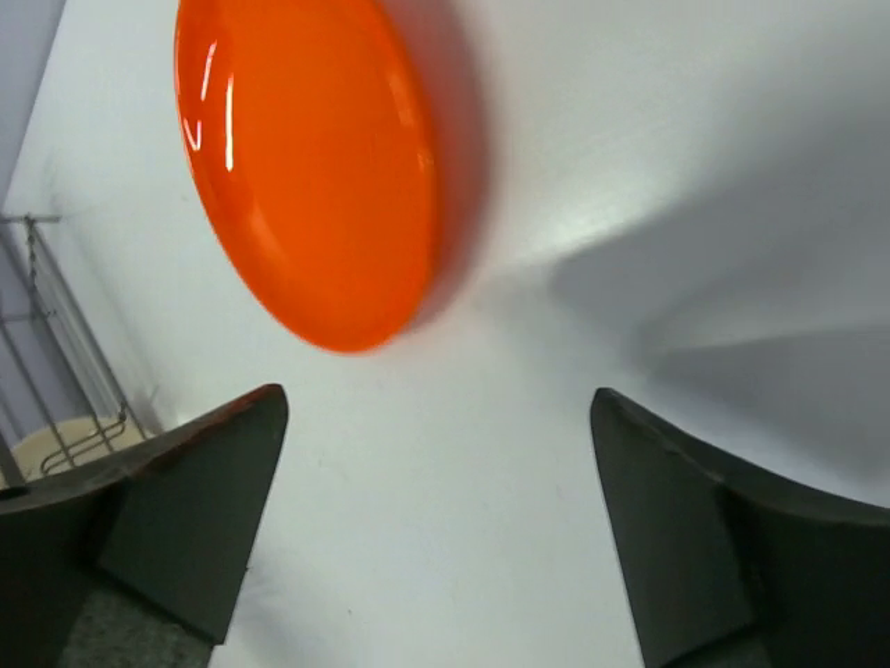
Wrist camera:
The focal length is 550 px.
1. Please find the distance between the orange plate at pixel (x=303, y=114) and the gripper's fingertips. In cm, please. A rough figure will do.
about 13 centimeters
